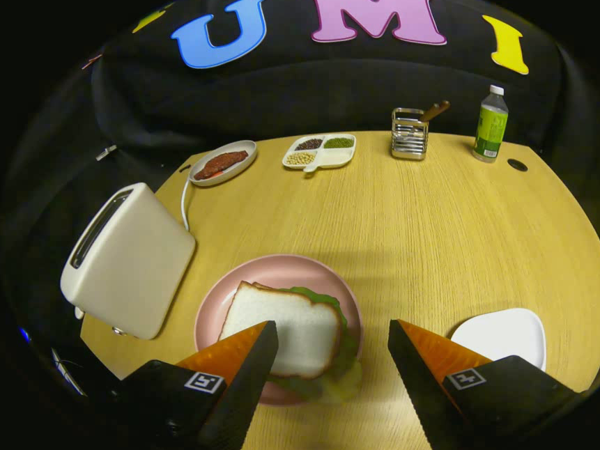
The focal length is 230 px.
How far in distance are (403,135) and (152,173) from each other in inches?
39.96

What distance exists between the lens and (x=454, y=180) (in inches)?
13.37

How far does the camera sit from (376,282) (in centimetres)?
25.8

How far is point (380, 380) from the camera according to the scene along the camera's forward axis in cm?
17.3

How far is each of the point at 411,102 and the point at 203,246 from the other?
2.095 feet

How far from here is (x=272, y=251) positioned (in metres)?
0.335

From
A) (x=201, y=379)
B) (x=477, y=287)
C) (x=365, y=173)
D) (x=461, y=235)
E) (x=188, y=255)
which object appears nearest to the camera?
(x=201, y=379)

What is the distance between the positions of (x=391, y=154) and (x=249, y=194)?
318 mm

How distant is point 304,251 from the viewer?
0.321 m

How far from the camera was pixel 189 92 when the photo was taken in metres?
0.560

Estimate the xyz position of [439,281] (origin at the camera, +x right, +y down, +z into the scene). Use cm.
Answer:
(16.7, 7.7, 23.1)

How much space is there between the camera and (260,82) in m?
0.522

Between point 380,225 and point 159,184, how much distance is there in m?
1.015

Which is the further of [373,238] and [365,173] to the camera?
[365,173]

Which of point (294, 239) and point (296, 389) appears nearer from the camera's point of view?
point (296, 389)

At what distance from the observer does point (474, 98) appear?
396 mm

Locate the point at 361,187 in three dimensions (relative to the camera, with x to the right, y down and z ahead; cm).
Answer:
(10.7, -7.7, 39.0)
